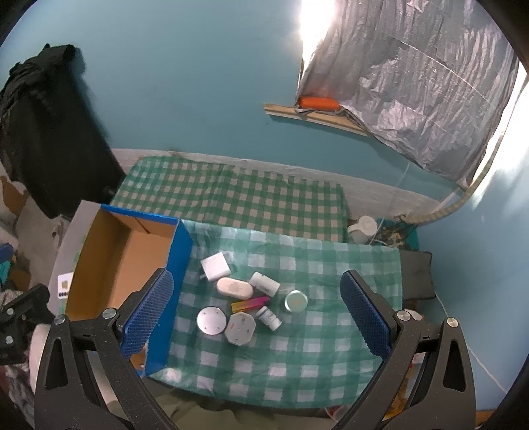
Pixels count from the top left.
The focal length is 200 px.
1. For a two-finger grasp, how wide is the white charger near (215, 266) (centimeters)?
5.2
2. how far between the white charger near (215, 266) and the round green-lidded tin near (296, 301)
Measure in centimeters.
17.6
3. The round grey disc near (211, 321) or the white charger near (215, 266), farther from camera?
white charger
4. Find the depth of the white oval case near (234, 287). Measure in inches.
15.2
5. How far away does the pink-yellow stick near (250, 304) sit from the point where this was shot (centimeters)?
38.2
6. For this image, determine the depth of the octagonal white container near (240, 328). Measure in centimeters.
34.9
